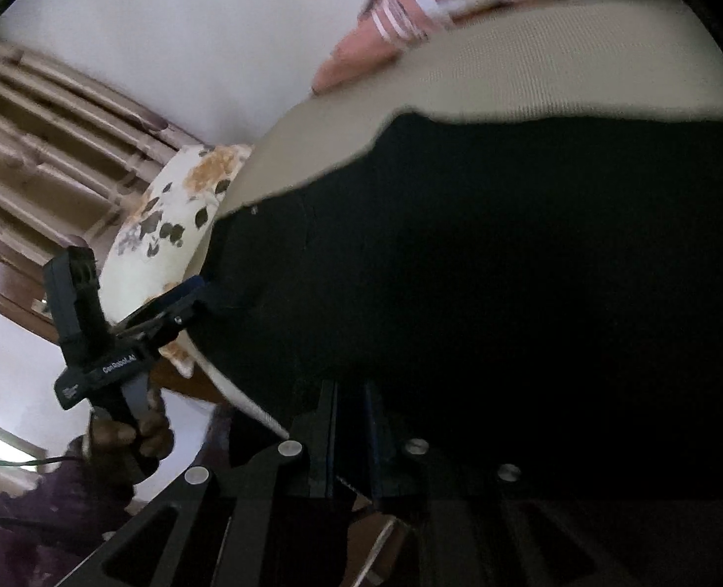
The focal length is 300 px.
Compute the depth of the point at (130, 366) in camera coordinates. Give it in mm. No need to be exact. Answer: 157 mm.
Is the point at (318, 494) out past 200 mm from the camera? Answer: No.
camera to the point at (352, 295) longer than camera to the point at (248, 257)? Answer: No.
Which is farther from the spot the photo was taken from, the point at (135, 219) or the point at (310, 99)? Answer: The point at (135, 219).
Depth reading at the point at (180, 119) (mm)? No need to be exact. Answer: 877 mm.
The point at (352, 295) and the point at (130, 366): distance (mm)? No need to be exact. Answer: 157 mm.
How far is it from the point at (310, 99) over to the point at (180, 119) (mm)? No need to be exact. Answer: 679 mm.
